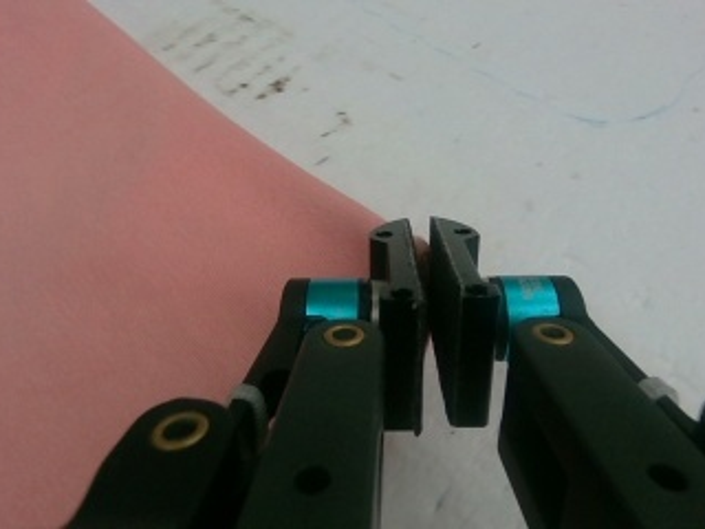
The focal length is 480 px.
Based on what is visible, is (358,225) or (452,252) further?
(358,225)

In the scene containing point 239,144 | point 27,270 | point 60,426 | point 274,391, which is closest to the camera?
point 274,391

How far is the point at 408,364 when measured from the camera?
84 millimetres

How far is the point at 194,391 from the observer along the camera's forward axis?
4.40 inches

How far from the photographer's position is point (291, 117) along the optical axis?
179 mm

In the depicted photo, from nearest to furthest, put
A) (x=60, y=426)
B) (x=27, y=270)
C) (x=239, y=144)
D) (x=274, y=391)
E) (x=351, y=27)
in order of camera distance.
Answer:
(x=274, y=391) < (x=60, y=426) < (x=27, y=270) < (x=239, y=144) < (x=351, y=27)

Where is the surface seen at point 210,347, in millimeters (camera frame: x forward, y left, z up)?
(120, 35, -20)

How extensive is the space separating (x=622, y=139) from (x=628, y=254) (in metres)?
0.050

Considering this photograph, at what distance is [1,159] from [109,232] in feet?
0.190

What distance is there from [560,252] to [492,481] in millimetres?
71

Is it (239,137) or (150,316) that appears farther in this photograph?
(239,137)

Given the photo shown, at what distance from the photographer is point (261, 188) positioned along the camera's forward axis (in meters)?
0.155

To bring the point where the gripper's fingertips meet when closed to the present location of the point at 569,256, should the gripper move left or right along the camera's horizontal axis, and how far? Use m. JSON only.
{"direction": "right", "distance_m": 0.053}

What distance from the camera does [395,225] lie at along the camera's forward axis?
0.378 feet

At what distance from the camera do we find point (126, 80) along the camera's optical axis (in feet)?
0.617

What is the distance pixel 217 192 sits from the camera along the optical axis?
15.4cm

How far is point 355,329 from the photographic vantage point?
7.5 cm

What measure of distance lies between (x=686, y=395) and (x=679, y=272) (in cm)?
3.9

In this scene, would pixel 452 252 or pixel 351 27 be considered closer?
pixel 452 252

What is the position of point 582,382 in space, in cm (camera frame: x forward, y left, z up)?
(6.1, -3.0, -1.5)

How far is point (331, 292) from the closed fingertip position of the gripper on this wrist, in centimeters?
2.9

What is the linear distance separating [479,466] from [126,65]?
19.3 cm

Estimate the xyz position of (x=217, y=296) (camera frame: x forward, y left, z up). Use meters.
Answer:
(0.128, 0.036, -0.008)

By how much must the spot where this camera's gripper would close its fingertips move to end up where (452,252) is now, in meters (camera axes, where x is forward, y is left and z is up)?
(-0.019, -0.006, 0.009)

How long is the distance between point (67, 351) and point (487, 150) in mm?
144

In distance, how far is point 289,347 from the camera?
0.260ft

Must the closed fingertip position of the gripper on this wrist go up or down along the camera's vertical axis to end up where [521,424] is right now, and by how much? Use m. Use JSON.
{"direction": "down", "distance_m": 0.017}
